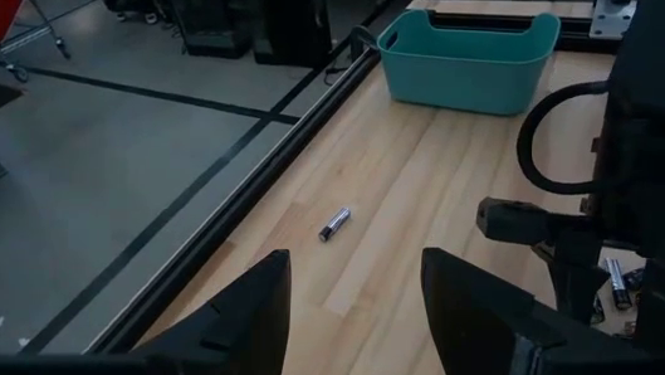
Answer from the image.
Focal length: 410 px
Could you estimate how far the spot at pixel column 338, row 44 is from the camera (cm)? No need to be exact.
265
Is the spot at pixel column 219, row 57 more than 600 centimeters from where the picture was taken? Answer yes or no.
No.
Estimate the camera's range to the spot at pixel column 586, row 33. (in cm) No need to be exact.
60
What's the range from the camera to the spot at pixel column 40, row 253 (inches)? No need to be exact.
64
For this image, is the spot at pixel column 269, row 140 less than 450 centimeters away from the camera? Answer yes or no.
Yes.
